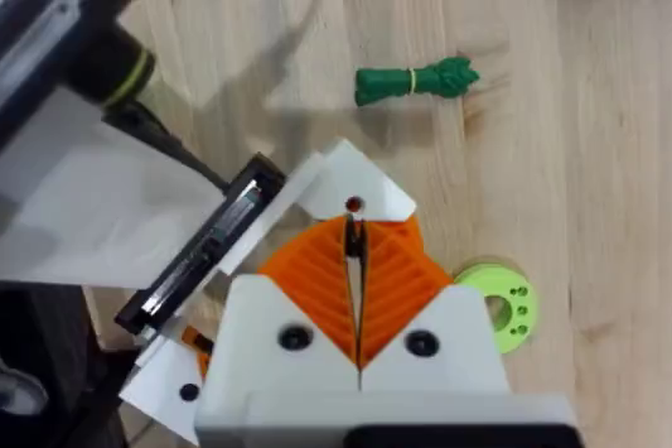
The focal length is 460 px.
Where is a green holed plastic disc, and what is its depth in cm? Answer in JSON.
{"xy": [503, 285], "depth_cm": 42.2}
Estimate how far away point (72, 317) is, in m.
1.29
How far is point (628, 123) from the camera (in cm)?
41.9
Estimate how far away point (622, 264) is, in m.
0.45
